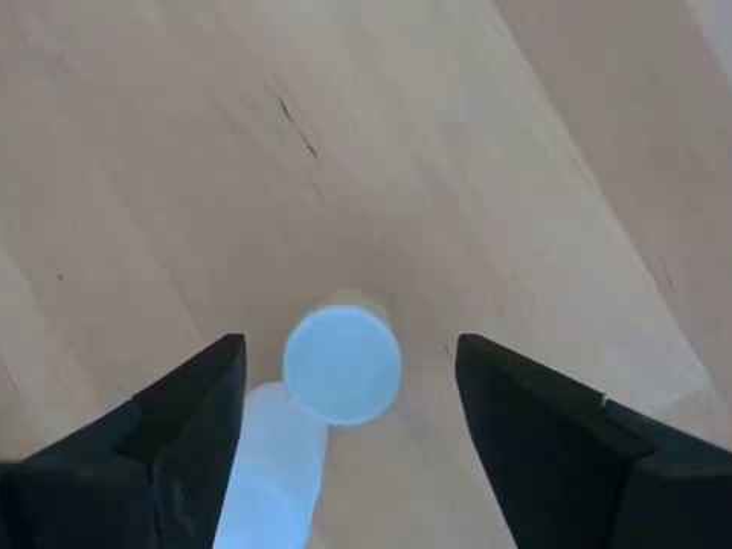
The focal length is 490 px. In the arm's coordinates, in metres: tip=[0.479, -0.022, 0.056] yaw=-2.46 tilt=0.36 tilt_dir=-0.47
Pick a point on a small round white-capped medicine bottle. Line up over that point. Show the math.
Small round white-capped medicine bottle: pixel (343, 366)
Spot straight below the gripper: (357, 355)
Error right in the picture ≈ -0.003 m
Error up in the picture ≈ -0.002 m
Picture right, in the arm's axes = (cos(yaw), sin(yaw)) = (cos(-2.46), sin(-2.46)) = (-0.777, -0.630)
Picture up, in the arm's axes = (-sin(yaw), cos(yaw)) = (0.630, -0.777)
Move = error right × picture right + error up × picture up = -0.003 × (-0.777, -0.630) + (-0.002) × (0.630, -0.777) = (0.001, 0.003) m
New position = tip + move = (0.479, -0.022) + (0.001, 0.003) = (0.480, -0.019) m
Distance to move = √(0.001² + 0.003²) = 0.003 m
Already lined up (within 0.02 m)? 0.003 < 0.02, so yes
